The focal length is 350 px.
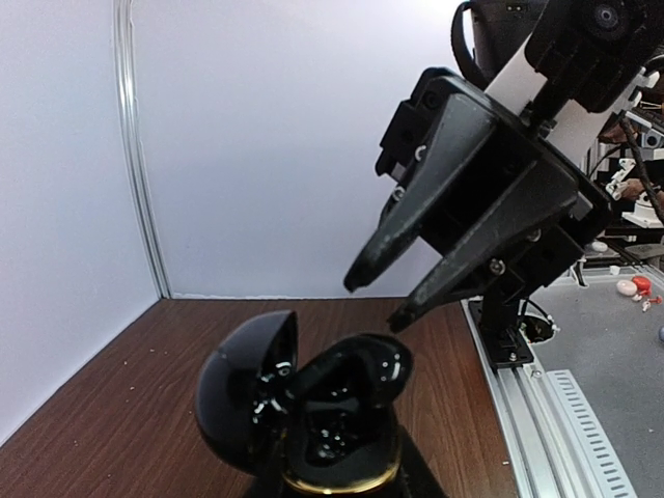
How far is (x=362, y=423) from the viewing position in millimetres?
72

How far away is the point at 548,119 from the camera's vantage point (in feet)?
0.367

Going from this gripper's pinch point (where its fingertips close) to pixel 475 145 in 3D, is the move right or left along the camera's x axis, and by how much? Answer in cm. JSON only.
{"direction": "right", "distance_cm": 4.1}

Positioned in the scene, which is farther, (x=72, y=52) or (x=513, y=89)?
(x=72, y=52)

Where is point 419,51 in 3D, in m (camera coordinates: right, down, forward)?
(0.153, -0.405, 0.587)

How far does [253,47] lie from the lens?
625 millimetres

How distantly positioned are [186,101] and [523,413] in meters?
0.855

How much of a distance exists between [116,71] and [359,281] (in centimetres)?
90.6

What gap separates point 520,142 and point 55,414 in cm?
66.4

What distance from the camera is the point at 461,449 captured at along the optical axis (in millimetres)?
334

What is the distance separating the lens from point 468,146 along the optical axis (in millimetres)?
101

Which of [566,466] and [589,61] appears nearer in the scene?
[589,61]

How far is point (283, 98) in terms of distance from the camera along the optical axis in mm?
656

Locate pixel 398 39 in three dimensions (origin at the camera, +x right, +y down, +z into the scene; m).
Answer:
(0.113, -0.429, 0.585)

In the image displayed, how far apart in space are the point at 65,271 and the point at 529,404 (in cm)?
80.8

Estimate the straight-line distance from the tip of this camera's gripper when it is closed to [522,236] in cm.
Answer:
8.0

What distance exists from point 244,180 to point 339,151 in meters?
0.217

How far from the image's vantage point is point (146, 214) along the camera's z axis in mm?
777

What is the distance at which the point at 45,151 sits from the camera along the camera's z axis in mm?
473

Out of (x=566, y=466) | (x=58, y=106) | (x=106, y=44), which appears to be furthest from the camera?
(x=106, y=44)

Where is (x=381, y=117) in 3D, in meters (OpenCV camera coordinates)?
(0.079, -0.278, 0.645)

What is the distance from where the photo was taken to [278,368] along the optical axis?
0.081m

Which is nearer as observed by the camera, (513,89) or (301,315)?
(513,89)

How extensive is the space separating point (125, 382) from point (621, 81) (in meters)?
0.662

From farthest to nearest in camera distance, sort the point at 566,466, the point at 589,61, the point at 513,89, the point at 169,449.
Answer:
the point at 169,449 > the point at 566,466 > the point at 513,89 > the point at 589,61

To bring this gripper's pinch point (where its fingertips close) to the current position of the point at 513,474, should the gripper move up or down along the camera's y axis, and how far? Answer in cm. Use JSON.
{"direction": "down", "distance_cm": 17.1}

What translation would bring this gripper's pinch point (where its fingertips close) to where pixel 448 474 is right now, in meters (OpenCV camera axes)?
(0.111, 0.171, 0.212)
